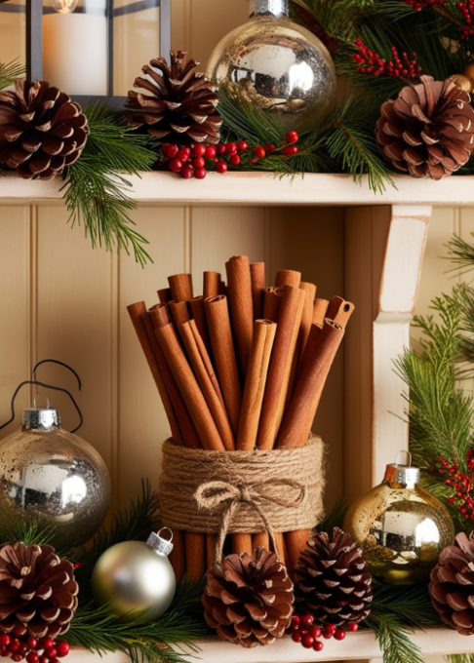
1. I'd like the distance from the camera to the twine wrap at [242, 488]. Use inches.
25.9
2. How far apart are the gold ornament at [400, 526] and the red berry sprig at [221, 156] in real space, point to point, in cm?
24.1
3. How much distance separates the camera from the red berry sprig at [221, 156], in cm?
66.2
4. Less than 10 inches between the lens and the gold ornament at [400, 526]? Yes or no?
No
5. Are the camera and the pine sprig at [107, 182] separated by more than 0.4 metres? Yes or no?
Yes
